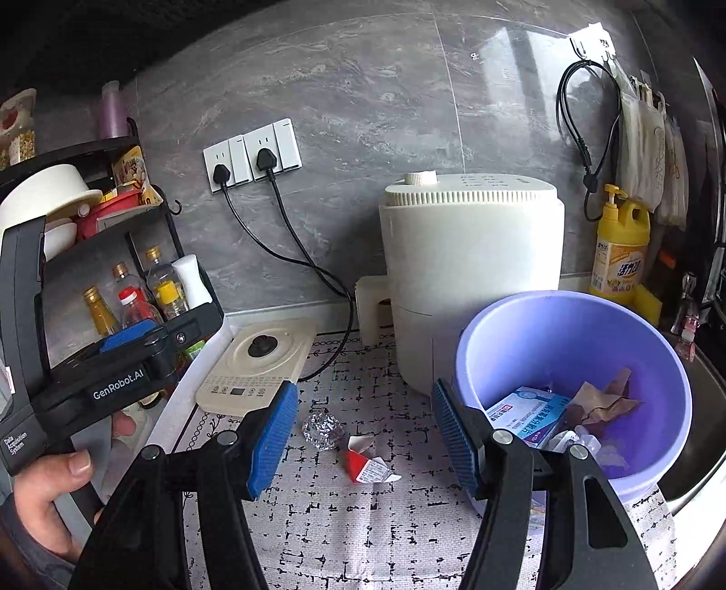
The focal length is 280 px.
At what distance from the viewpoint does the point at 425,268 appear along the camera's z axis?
254 millimetres

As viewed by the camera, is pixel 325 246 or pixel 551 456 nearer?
pixel 551 456

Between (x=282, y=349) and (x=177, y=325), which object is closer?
(x=177, y=325)

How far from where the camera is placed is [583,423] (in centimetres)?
16.5

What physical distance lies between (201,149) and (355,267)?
1.232 feet

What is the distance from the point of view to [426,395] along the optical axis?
1.178 feet

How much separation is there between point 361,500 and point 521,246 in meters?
0.29

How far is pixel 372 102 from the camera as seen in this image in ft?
1.14

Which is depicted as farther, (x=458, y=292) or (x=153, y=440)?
(x=153, y=440)

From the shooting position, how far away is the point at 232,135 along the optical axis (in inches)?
14.79

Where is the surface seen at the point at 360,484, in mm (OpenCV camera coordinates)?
(-3, 189, 262)

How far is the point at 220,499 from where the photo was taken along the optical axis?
0.166 feet

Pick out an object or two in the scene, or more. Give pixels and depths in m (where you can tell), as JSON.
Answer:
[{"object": "purple bucket", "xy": [576, 386]}, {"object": "red carton scrap", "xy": [365, 465], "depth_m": 0.258}, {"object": "foil ball", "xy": [322, 431], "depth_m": 0.299}, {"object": "medicine box", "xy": [527, 415], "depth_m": 0.200}]

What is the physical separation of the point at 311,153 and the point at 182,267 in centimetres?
30.5

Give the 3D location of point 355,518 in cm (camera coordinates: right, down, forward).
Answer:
(-0.7, 20.9, 22.5)

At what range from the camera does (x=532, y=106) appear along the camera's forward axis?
31.0 centimetres

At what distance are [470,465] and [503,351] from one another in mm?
190

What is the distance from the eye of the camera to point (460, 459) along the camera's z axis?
78 millimetres
